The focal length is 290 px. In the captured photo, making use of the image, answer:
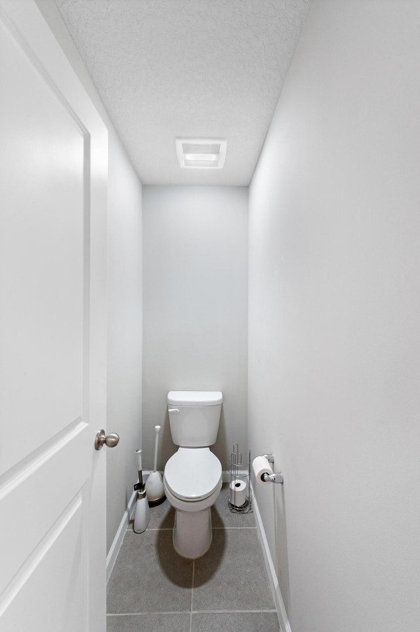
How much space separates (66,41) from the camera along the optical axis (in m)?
1.05

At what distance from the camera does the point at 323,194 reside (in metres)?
0.85

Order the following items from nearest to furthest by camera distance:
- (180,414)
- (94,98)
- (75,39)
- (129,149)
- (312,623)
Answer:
(312,623)
(75,39)
(94,98)
(129,149)
(180,414)

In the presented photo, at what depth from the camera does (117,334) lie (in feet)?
5.46

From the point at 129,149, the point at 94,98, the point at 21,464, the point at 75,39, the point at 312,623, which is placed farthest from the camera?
the point at 129,149

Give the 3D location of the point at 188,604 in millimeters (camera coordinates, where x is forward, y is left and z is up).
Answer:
(1344, 99, -1338)

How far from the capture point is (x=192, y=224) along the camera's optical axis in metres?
2.32

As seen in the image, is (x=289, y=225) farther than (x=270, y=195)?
No

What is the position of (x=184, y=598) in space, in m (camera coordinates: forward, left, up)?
(1.37, 0.12, -1.34)

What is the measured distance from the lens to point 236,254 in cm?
234

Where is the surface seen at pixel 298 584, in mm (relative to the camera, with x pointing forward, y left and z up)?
(1029, -317, -955)

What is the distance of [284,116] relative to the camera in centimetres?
127

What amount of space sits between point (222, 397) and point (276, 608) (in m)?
1.22

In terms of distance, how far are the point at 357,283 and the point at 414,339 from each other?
0.21 m

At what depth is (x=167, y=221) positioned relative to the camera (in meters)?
2.32

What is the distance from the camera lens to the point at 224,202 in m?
2.33

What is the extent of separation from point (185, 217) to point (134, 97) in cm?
99

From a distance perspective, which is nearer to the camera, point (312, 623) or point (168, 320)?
point (312, 623)

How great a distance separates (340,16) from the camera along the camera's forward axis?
29.0 inches

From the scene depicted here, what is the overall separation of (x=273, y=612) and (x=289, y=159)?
1.98 m

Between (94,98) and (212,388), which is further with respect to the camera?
(212,388)

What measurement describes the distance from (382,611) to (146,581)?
4.41ft

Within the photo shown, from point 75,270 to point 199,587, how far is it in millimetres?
1617
